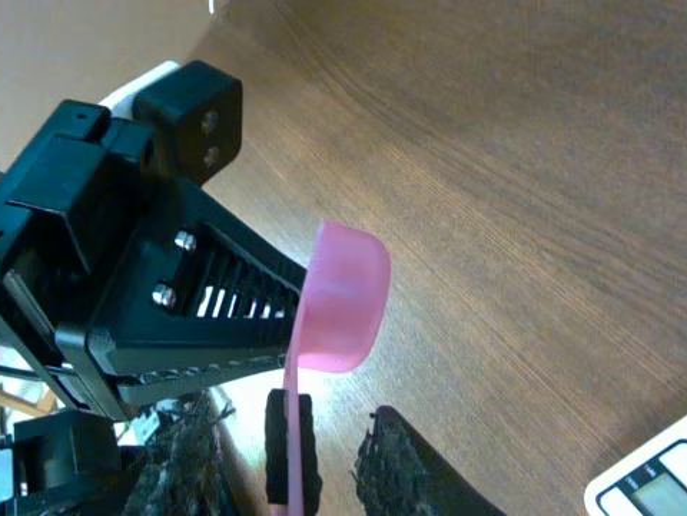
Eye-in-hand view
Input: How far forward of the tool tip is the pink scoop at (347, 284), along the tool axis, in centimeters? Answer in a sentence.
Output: Along the tool axis, the pink scoop at (347, 284) sits beyond the tool tip by 4.3 centimeters.
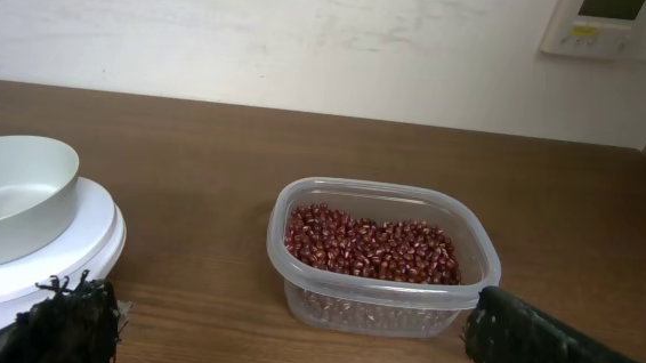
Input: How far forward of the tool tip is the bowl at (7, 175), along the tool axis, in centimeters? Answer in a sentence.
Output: Along the tool axis, the bowl at (7, 175) sits beyond the tool tip by 20.9 centimeters.
